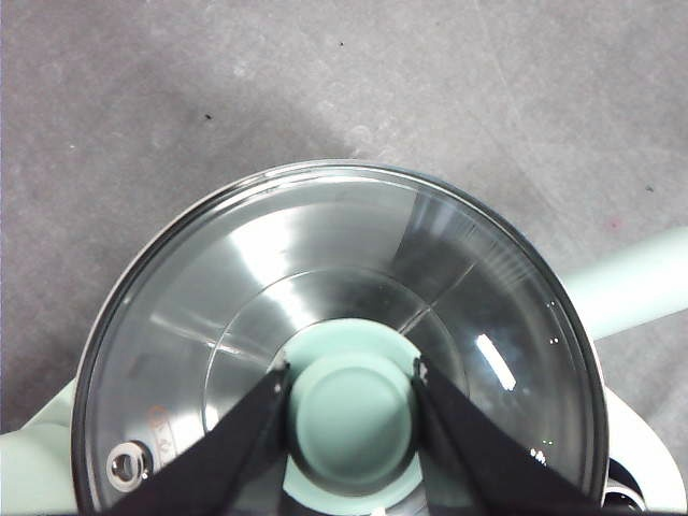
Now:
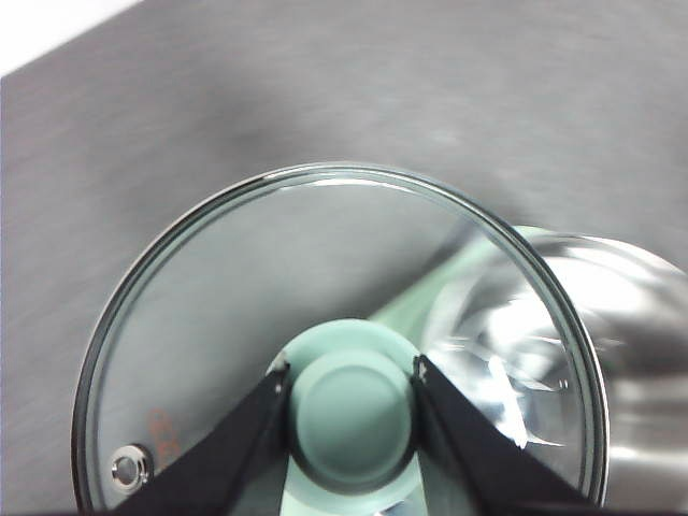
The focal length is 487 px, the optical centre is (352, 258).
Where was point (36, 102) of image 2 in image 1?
out of view
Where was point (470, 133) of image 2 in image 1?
[268, 59]
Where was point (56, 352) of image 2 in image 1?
out of view
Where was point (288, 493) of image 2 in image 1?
moved
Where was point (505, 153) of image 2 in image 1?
[316, 78]
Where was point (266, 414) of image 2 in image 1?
on the gripper
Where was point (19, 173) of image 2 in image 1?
out of view
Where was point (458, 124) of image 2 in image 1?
[252, 49]
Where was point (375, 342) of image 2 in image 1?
moved
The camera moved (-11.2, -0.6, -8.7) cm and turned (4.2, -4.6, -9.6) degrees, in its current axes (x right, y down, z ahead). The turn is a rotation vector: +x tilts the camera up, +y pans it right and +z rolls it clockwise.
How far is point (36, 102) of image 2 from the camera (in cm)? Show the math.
In image 1: out of view, so can't triangulate
Estimated depth ≈ 43.4 cm
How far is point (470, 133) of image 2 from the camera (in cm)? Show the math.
In image 1: (268, 59)
Lens distortion: small
Without the rotation = (268, 59) rotated by (-4.2, 4.6, 9.6) degrees = (339, 93)
Disparity in x = 339 - 470 = -131 px
Pixels from centre = 339 - 352 = -13 px
Depth = (focal length × move right - pixels from centre × move ahead) / disparity = (487 × (-11.2) - (-13) × (-8.7)) / (-131) = (-5454.4 - 113.1) / (-131) = -5567.5 / (-131) = 42.5 cm
